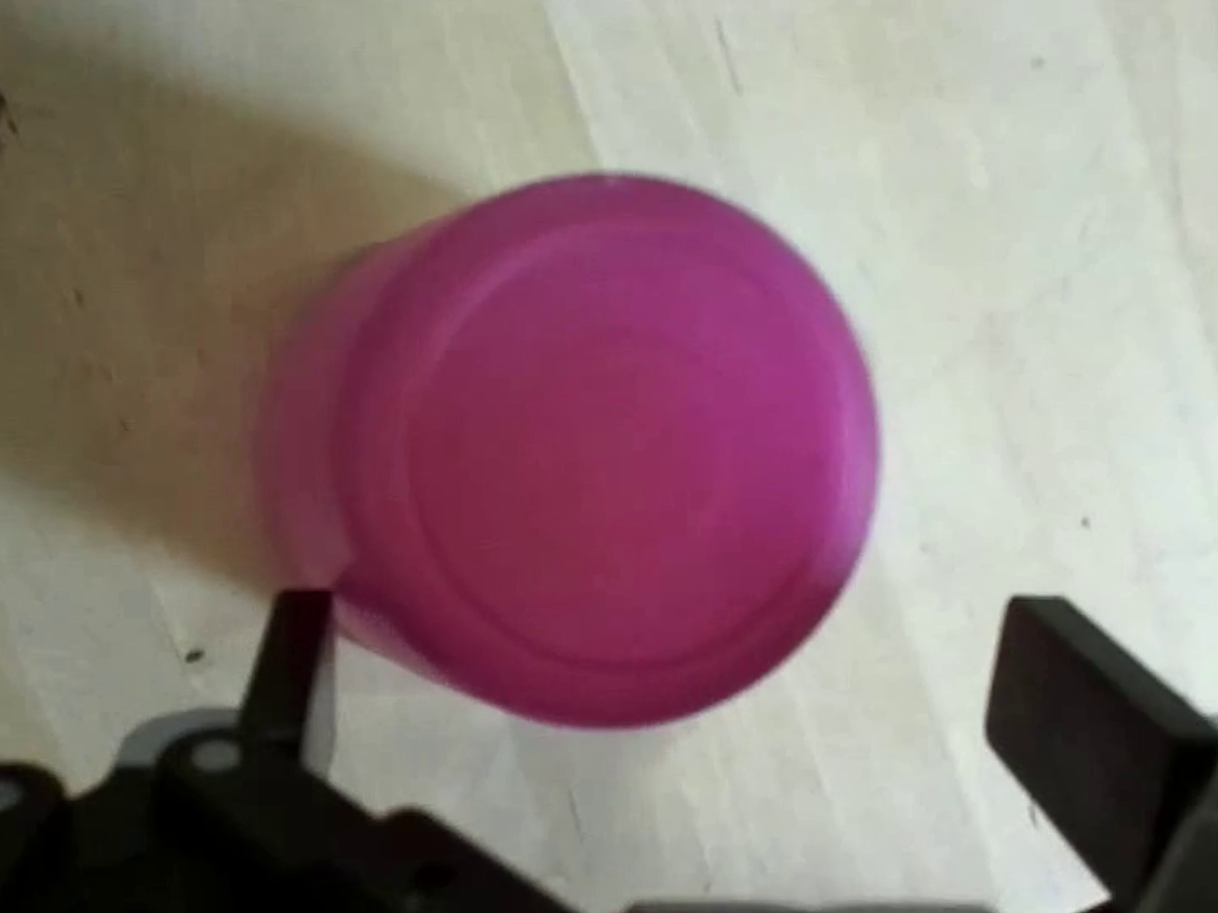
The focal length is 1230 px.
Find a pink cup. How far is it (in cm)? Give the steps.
Pixel: (572, 444)
Edge pixels: (458, 687), (697, 191)
Apparent span = √((697 − 458)² + (687 − 191)²) = 551 px
Actual span ≈ 5.7 cm
Distance from the camera = focal length × actual span ÷ apparent span = 1230 × 5.7 ÷ 551 = 12.7 cm
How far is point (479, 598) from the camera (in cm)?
12.5
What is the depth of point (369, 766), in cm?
20.6
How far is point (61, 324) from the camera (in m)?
0.197
